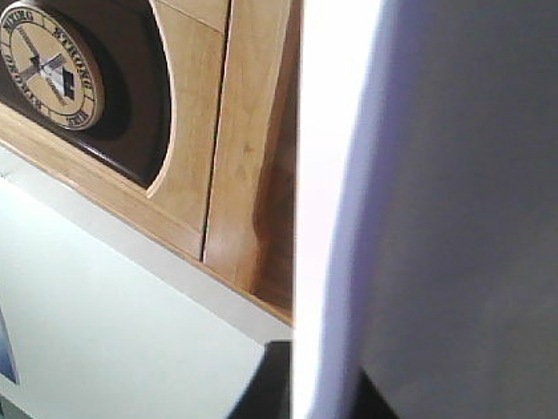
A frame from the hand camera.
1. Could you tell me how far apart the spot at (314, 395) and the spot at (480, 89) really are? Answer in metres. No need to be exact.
0.27
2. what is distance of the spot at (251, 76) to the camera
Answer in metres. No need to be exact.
0.59
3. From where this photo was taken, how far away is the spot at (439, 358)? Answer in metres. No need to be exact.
0.40
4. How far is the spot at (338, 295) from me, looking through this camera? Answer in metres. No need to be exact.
0.09
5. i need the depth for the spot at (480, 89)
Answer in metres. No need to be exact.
0.33
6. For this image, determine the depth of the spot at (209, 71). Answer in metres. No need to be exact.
0.62
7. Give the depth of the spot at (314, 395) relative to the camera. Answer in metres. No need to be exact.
0.10
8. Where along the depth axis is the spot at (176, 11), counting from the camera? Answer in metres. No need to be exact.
0.59
